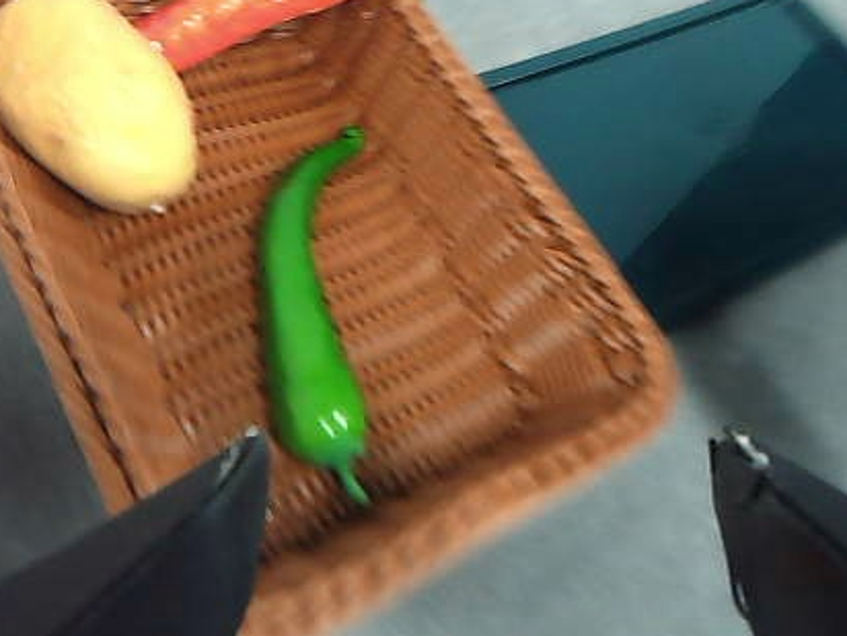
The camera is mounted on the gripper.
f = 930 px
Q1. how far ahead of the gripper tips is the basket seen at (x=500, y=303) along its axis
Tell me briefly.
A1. Around 247 millimeters forward.

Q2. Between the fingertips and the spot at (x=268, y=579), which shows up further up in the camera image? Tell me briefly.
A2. The fingertips are further up in the camera image.

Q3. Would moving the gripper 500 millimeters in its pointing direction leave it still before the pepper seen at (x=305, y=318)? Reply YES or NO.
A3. NO

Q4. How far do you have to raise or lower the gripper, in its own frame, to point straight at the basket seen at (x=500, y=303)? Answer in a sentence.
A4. Shift 77 millimeters down.

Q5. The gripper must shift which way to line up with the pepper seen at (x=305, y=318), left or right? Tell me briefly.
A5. Left.

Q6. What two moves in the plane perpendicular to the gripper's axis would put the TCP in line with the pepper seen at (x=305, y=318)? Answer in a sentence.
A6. It's 70 millimeters left and 65 millimeters down in the gripper's frame.

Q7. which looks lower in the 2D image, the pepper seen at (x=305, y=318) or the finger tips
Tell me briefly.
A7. The finger tips are lower in the 2D image.

